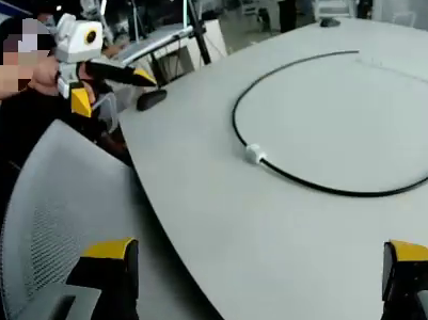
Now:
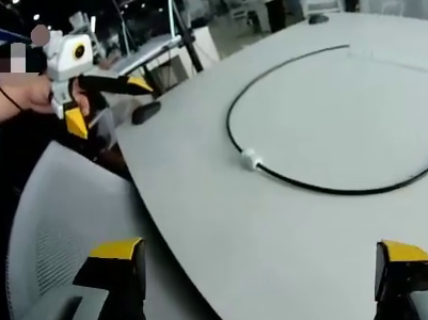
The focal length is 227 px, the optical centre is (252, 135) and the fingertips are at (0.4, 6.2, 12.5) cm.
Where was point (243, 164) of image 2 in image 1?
[246, 158]
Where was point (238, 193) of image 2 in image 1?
[240, 185]
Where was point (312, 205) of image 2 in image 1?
[314, 204]
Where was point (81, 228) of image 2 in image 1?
[79, 212]
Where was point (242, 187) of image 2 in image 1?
[245, 181]
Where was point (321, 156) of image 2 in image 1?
[325, 154]
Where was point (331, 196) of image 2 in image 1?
[333, 196]
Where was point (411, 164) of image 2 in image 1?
[412, 172]
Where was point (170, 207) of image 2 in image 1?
[170, 194]
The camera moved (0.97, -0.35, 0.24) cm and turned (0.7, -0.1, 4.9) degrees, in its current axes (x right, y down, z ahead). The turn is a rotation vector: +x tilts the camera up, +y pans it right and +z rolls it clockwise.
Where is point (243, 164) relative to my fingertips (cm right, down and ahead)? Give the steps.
Same point in image 1: (246, 158)
Lens distortion: small
Corrected for the turn = (246, 158) rotated by (-0.7, 0.1, -4.9) degrees = (248, 161)
Shift in x = 248 − 243 = 5 px, too small to triangulate
Estimated depth ≈ 33.5 cm
Right of the camera = (x − centre x) × depth ÷ focal length = (243 − 252) × 33.5 ÷ 227 = -1.3 cm
Down from the camera = (y − centre y) × depth ÷ focal length = (164 − 135) × 33.5 ÷ 227 = 4.3 cm
Offset = (right, down, depth) − fingertips = (-1.3, 4.3, 33.5) − (0.4, 6.2, 12.5) = (-1.7, -1.9, 21.0) cm
If I closed now, would that point be between the fingertips? no
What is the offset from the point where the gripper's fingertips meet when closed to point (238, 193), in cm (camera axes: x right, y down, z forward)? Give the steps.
Same point in image 1: (240, 185)
Lens distortion: small
Corrected for the turn = (240, 185) rotated by (-0.7, 0.1, -4.9) degrees = (245, 189)
Shift in x = 245 − 238 = 7 px, too small to triangulate
Estimated depth ≈ 29.1 cm
Right of the camera ≈ -1.8 cm
Down from the camera ≈ 7.7 cm
Offset = (right, down, depth) − fingertips = (-1.8, 7.7, 29.1) − (0.4, 6.2, 12.5) = (-2.2, 1.5, 16.6) cm
If I closed now, would that point be between the fingertips? no
